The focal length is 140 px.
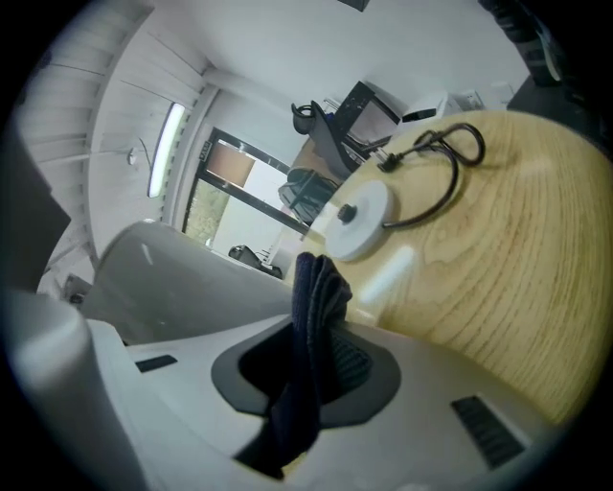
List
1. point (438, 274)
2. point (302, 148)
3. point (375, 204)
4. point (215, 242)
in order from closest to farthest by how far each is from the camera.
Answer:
point (438, 274)
point (375, 204)
point (302, 148)
point (215, 242)

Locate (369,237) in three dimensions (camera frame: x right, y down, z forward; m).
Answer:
(0.072, -0.007, 0.166)

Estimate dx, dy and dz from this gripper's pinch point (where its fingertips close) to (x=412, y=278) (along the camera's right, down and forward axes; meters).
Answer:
(0.097, -0.022, 0.002)

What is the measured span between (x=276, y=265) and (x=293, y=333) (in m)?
2.247

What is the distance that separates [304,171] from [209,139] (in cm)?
245.1

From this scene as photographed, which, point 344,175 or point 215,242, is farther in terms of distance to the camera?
point 215,242

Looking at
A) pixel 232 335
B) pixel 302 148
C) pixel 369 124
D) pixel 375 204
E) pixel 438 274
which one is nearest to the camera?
pixel 232 335

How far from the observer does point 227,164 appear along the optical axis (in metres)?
2.194

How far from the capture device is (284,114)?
156.6cm

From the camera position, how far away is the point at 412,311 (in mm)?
94

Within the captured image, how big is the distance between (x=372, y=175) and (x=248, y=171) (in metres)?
2.638

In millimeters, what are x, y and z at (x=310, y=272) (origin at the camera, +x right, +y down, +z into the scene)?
(1, 20, 97)

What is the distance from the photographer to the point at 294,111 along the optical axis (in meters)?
0.683

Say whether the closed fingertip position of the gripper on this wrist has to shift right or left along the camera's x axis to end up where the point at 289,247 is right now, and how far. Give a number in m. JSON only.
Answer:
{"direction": "left", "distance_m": 0.315}

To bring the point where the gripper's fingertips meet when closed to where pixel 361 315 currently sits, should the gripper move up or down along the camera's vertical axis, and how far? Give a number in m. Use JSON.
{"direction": "down", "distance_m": 0.024}

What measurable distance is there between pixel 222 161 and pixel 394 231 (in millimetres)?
2973

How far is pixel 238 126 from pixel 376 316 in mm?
2765

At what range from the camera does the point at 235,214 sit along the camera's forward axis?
8.657ft

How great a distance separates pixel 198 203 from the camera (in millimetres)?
2452

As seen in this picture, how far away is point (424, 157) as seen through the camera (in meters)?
0.144

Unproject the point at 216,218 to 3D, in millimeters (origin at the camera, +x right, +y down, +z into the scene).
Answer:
(-1894, -507, 2636)

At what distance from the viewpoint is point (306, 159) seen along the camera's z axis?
196.6 cm

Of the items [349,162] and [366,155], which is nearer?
[349,162]

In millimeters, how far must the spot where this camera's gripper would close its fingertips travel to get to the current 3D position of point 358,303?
77

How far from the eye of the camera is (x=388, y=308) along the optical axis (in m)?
0.116

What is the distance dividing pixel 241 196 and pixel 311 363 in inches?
113.19

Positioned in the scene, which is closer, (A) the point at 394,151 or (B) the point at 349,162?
(A) the point at 394,151
